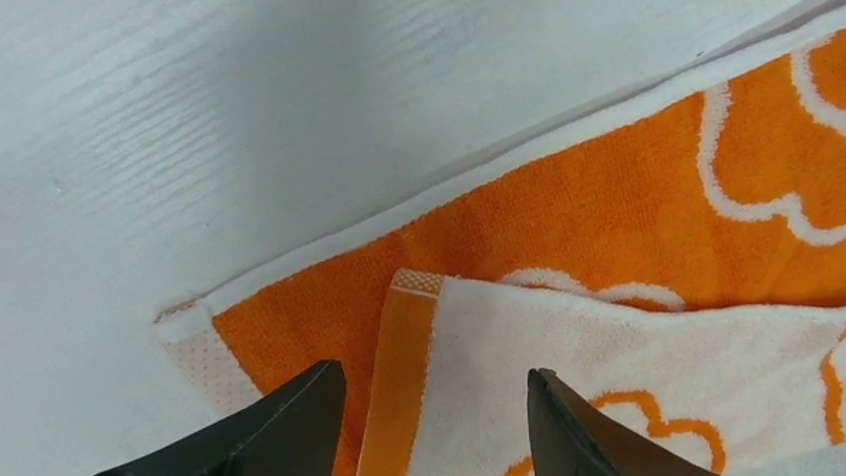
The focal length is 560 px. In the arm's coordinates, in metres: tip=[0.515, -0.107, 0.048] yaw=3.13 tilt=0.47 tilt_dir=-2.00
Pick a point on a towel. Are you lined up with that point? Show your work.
Towel: pixel (759, 192)
Spot straight below the gripper: (421, 336)
Gap right in the image ≈ 0.113 m
Gap up in the image ≈ 0.037 m
Image right, in the arm's axes = (cos(yaw), sin(yaw)) = (cos(3.13), sin(3.13)) = (-1.000, 0.012)
Image up, in the arm's axes = (-sin(yaw), cos(yaw)) = (-0.012, -1.000)
Move = gap right · image right + gap up · image up = 0.113 · (-1.000, 0.012) + 0.037 · (-0.012, -1.000) = (-0.113, -0.036) m
New position = tip + move = (0.515, -0.107) + (-0.113, -0.036) = (0.402, -0.143) m
Distance to move = √((-0.113)² + (-0.036)²) = 0.119 m
Lined up (within 0.02 m)? 0.119 ≥ 0.02, so no
